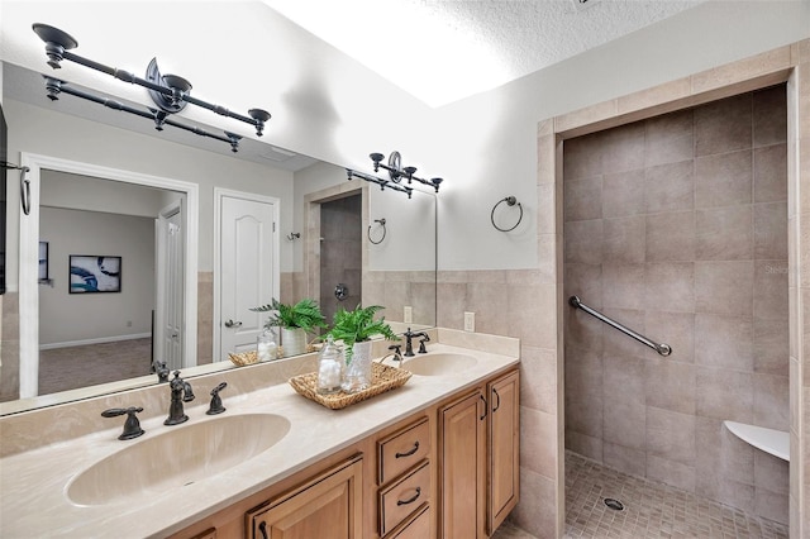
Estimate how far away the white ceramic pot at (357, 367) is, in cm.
131.8
